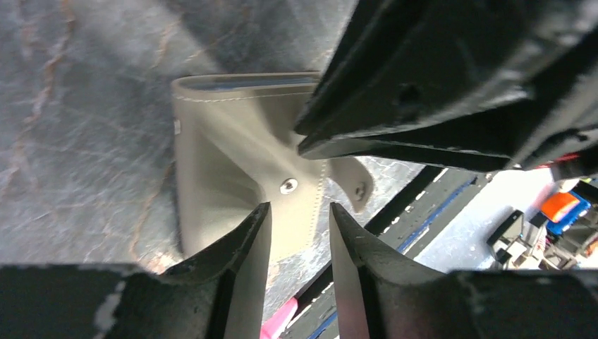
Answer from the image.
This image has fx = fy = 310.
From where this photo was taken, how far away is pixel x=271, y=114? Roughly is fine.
129 mm

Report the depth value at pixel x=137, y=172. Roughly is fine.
126 mm

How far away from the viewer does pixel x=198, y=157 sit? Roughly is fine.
122 mm

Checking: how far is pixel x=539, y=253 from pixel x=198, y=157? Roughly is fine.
1016 mm

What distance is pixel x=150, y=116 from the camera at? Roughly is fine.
116 mm

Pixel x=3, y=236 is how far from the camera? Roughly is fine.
111 mm

